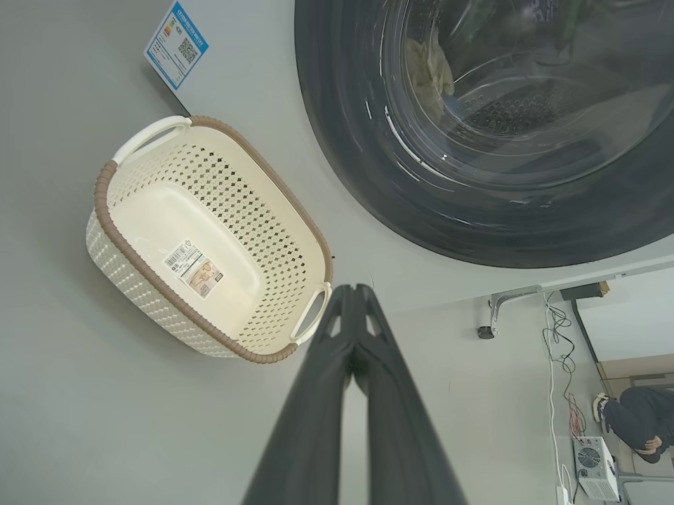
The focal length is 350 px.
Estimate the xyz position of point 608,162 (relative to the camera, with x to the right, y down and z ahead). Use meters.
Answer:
(0.301, -0.100, 0.357)

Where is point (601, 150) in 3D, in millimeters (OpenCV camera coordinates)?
(295, -114, 360)

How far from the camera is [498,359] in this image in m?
1.344

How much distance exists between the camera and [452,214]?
426mm

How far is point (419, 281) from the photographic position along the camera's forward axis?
1.845ft

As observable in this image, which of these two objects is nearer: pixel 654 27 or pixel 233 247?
pixel 654 27

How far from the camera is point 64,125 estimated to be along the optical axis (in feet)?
1.446

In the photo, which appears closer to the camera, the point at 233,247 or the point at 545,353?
the point at 233,247

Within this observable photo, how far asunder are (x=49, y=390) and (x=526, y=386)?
68.17 inches

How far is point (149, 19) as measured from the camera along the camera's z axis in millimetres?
578

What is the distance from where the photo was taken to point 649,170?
32.5 centimetres

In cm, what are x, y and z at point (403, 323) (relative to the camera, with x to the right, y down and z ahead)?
(17.3, 18.6, 88.5)

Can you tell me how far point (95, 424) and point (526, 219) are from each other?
54.5 cm

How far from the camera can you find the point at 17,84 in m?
0.411

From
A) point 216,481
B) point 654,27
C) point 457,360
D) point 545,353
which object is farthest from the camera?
point 545,353

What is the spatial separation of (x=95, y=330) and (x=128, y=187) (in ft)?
0.579

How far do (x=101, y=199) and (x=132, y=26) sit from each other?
1.373 feet

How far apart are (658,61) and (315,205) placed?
442mm

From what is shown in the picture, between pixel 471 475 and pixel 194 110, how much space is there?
1.127 meters

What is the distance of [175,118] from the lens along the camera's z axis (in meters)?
0.390

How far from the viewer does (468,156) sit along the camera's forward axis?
0.427m

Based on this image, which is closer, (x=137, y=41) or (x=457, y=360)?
(x=137, y=41)

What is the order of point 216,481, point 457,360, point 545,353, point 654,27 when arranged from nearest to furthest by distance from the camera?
point 654,27 → point 216,481 → point 457,360 → point 545,353
